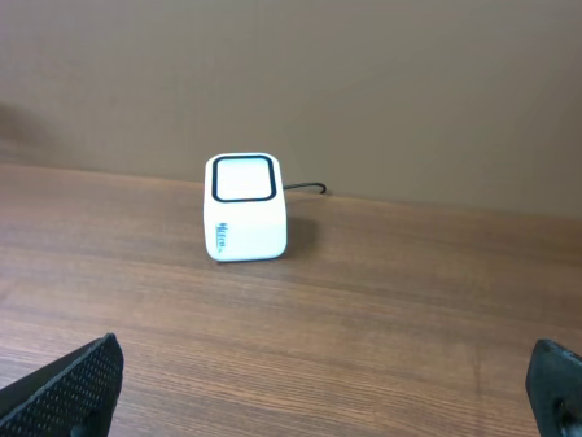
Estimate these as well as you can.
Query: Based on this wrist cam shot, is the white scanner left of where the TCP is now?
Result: yes
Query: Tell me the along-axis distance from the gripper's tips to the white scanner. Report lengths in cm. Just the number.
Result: 34
